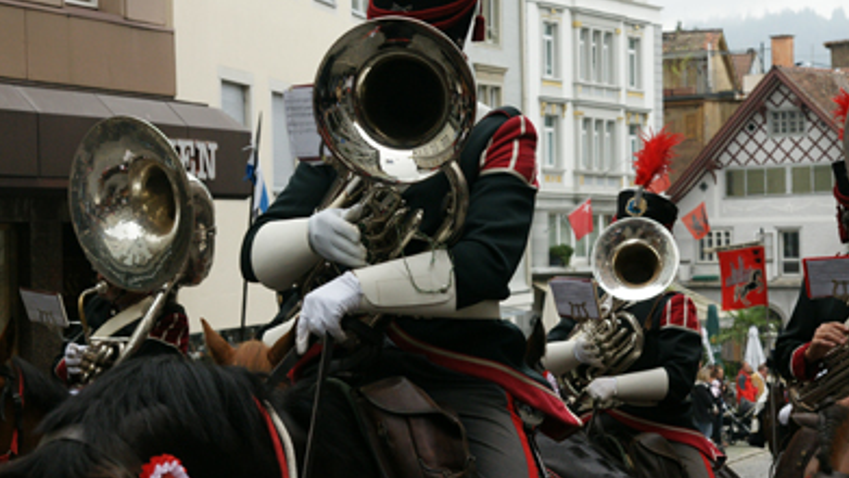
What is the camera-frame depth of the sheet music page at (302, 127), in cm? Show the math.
Opposite edges: (295, 85), (308, 161)
Actual size across the line of sight ≈ 35.1 cm
Size in pixels = √((308 - 295)² + (161 - 85)²) = 77 px
Focal length ≈ 1500 px
Depth = focal length · actual size / size in pixels = 1500 · 35.1 / 77 = 683.8 cm
